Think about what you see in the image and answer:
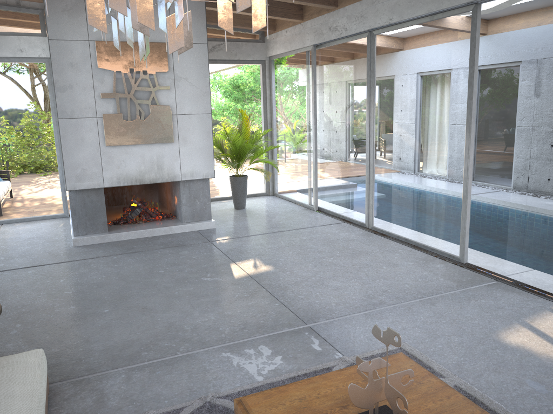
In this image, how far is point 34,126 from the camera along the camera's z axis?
7.96 metres

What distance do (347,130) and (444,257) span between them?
2.57 meters

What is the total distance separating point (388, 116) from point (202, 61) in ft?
8.87

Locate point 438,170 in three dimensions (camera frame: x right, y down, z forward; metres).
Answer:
(1.87, -0.42, 5.55)

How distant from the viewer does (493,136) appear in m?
9.90

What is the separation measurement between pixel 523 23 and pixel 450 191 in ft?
18.3

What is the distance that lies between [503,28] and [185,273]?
808 centimetres

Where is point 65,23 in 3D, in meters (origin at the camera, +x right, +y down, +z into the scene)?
(-2.65, -2.29, 5.99)

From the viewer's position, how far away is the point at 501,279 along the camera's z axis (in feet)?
15.8

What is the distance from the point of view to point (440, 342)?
11.8 ft

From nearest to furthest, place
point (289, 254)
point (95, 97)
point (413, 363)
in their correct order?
1. point (413, 363)
2. point (289, 254)
3. point (95, 97)

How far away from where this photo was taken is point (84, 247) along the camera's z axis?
21.1 ft

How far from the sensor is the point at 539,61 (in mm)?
8708

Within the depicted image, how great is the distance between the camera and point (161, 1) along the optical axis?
4.23 feet

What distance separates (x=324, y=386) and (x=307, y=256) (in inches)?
130

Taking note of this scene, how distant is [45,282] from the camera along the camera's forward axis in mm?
5156

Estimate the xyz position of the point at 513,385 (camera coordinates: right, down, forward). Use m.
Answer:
(1.51, 1.13, 3.04)

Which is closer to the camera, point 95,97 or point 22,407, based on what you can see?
point 22,407

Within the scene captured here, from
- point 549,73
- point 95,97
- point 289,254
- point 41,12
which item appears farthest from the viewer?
point 549,73

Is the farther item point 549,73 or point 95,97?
point 549,73

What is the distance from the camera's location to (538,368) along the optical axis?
3.22 m

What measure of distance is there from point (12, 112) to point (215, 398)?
22.2 feet

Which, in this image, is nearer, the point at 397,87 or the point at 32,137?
the point at 397,87
